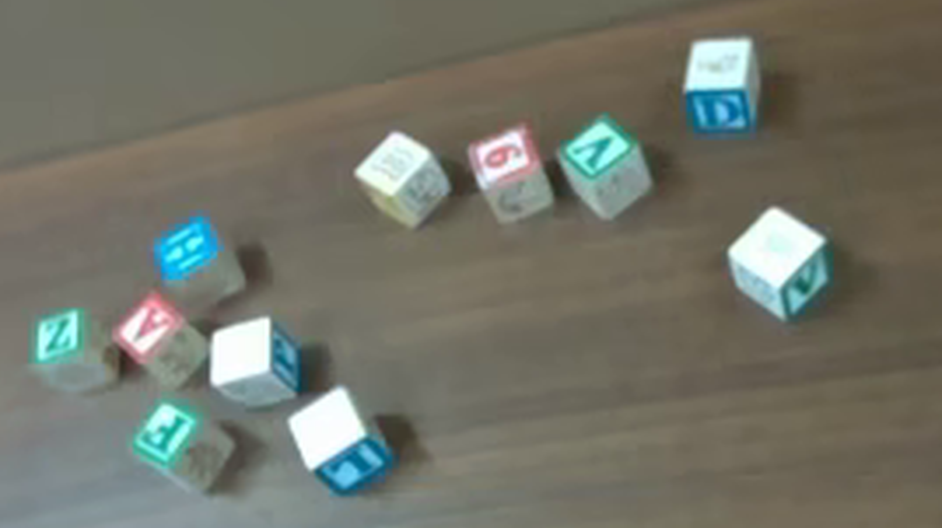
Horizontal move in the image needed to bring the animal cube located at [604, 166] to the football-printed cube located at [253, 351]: left.
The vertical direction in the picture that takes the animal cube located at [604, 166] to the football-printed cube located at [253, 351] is down.
